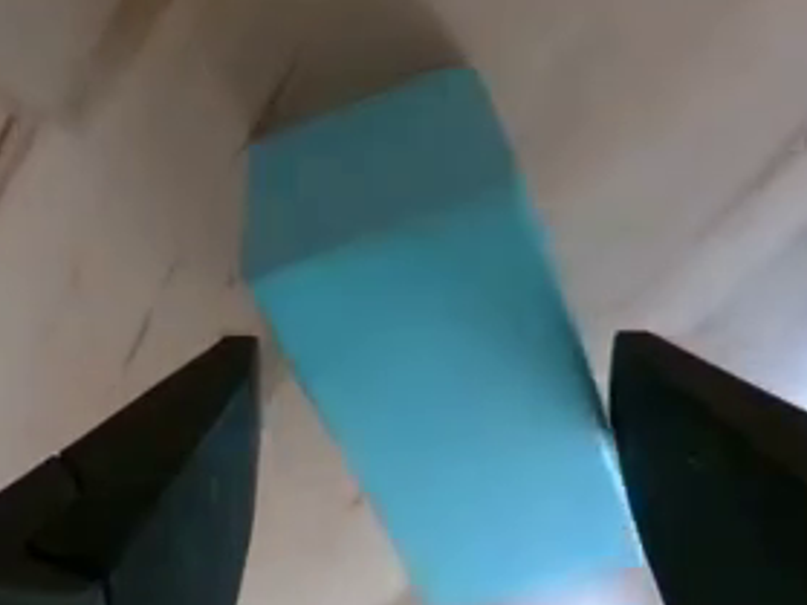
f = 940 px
Teleop here, how wide is the light teal block at 423,377 so I can set the jaws?
[a] 29 millimetres
[b] 52 millimetres
[c] 162 millimetres
[d] 92 millimetres
[a]
Check the length of the light teal block at 423,377.
[a] 42 millimetres
[b] 68 millimetres
[b]
